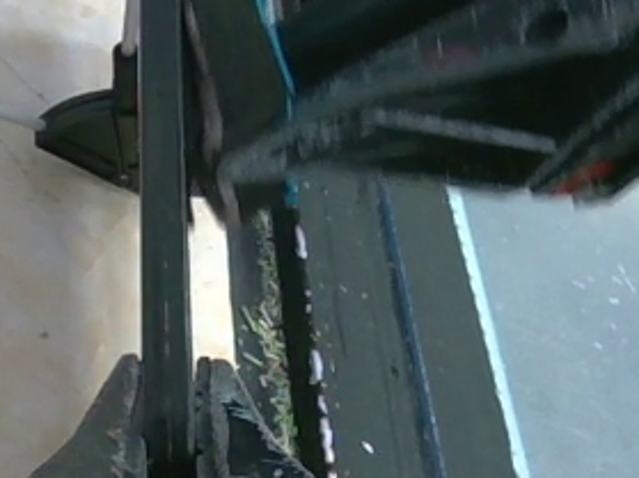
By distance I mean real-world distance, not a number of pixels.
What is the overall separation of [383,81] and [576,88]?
0.041 metres

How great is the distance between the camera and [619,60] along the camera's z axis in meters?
0.209

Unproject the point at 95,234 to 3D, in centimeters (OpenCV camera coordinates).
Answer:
(-8.7, -0.2, 37.0)

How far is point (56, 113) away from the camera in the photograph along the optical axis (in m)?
0.370

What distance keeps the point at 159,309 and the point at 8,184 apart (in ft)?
0.854

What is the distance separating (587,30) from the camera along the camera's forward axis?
0.195 meters

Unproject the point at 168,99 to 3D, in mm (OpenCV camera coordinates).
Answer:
(-20, -18, 127)

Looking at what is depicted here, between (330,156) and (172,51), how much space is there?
0.111m

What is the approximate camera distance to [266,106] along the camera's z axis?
0.223 meters

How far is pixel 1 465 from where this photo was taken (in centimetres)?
29.2

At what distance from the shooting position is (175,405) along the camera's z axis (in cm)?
10.7

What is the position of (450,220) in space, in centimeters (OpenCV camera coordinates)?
(6.7, -1.0, 54.7)

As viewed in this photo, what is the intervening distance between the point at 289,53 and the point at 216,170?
0.105 ft

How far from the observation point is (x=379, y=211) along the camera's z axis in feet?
1.671

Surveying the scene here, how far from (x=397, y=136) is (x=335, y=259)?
0.234m

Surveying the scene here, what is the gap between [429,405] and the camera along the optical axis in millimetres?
451

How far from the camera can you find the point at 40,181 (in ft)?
1.192
